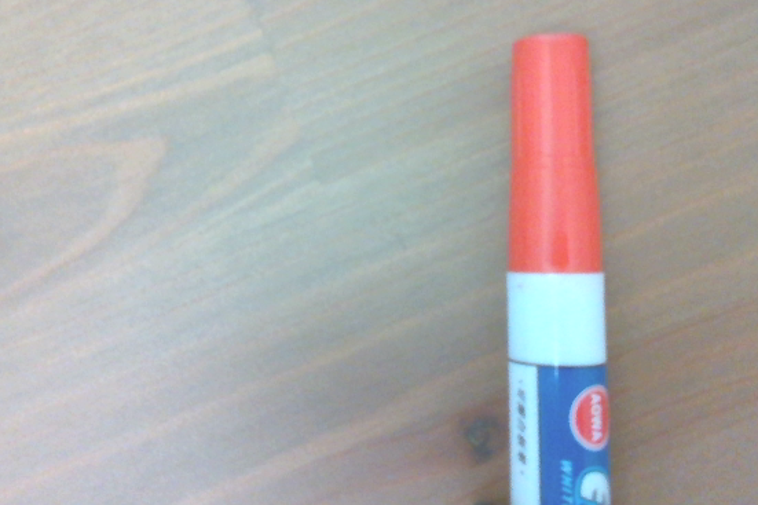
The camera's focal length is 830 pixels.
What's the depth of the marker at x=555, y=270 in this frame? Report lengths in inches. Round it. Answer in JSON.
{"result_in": 5}
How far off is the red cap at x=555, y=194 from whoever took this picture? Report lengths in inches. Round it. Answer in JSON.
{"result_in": 5}
